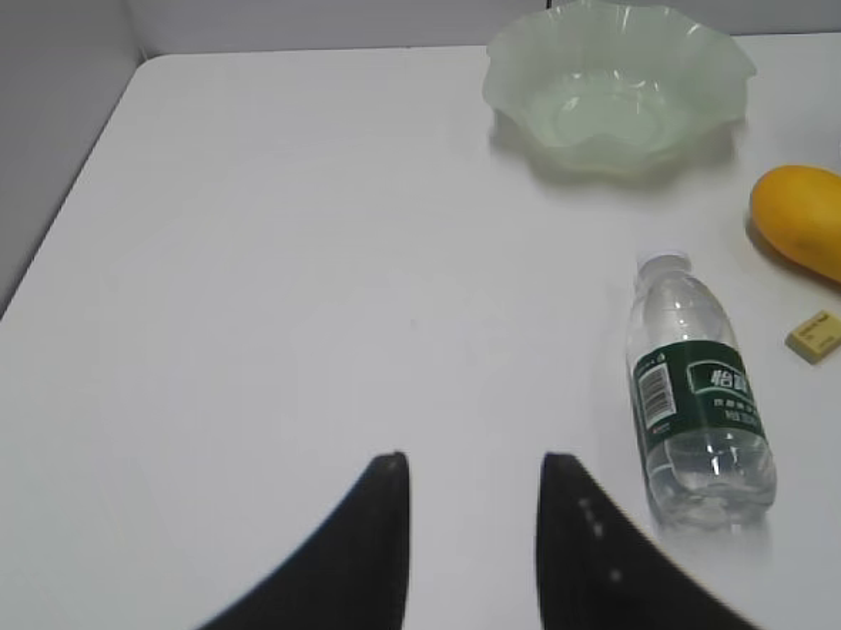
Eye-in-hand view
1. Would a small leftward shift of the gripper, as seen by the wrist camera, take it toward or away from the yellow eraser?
Away from.
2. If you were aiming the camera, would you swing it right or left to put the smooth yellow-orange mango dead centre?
Right.
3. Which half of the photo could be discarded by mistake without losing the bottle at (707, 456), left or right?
Left.
